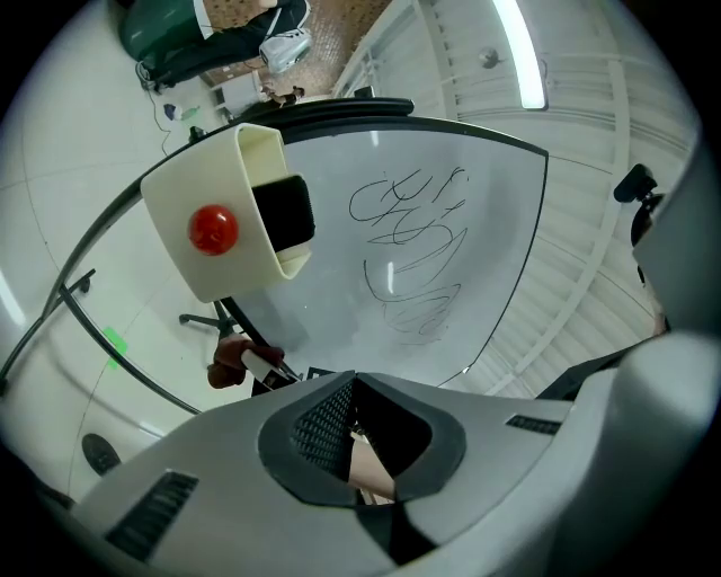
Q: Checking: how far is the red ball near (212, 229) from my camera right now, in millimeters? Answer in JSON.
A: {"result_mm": 77}
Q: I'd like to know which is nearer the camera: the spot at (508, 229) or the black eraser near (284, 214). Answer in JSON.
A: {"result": "black eraser near (284, 214)"}
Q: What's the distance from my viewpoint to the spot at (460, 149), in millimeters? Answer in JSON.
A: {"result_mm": 208}
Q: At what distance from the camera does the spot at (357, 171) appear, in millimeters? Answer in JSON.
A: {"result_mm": 191}
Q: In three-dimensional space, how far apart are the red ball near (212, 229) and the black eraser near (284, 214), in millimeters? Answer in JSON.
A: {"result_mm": 53}
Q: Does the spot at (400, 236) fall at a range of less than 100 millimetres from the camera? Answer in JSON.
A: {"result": false}
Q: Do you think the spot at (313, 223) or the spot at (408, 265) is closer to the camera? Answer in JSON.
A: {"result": "spot at (313, 223)"}
